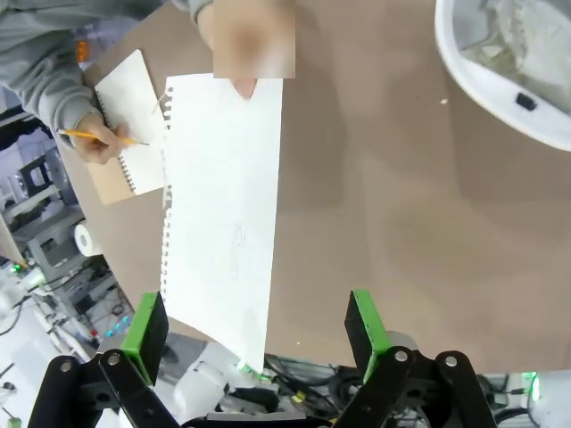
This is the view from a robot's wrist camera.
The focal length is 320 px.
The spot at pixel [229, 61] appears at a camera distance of 21.9 cm.
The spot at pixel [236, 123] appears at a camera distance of 22.5 cm.
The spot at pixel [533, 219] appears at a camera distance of 26.6 cm.
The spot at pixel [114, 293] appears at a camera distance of 250.8 cm.
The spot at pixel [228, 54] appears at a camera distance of 21.8 cm.
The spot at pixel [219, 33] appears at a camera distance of 21.5 cm.
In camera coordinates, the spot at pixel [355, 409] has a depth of 7.3 cm.
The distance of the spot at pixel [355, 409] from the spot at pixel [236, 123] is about 20.0 cm.
